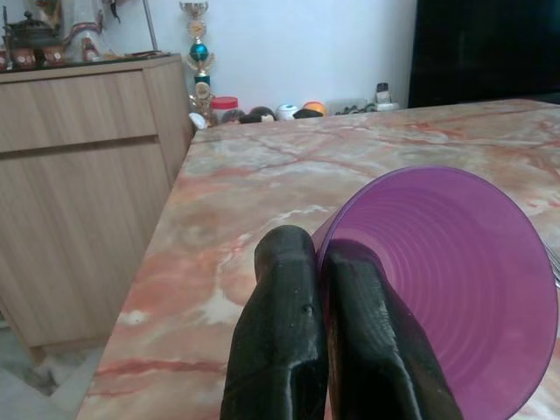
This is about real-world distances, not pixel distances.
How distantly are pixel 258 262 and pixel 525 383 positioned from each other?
0.082 metres

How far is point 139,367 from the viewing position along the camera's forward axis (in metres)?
0.229

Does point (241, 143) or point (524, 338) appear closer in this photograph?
point (524, 338)

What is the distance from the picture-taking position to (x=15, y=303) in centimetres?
102.8

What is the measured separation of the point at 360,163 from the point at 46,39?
2.665ft

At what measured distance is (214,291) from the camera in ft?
0.960

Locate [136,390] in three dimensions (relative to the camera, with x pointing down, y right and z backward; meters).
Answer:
(0.112, -0.088, -0.215)

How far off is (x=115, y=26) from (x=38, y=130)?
1.937 feet

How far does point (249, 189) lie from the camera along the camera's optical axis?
491mm

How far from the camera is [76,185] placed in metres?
0.898

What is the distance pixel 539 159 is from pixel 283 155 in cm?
39.2

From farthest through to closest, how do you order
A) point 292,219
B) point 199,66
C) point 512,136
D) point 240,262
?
point 199,66 → point 512,136 → point 292,219 → point 240,262

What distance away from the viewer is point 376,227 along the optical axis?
14.9 cm

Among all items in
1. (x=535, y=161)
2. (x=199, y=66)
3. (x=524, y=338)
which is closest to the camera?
(x=524, y=338)

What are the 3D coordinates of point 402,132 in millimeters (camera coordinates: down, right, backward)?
(-152, 245, -700)

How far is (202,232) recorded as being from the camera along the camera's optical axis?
1.273 ft

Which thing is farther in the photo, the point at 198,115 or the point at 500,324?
the point at 198,115

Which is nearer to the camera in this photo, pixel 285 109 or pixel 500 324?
pixel 500 324

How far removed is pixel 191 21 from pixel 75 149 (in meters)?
0.668

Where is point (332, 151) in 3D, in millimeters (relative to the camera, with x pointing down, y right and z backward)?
(-99, 90, -615)

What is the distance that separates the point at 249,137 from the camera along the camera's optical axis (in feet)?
2.459

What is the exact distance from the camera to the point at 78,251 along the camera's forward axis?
3.227 ft

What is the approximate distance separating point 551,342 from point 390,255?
6.4cm
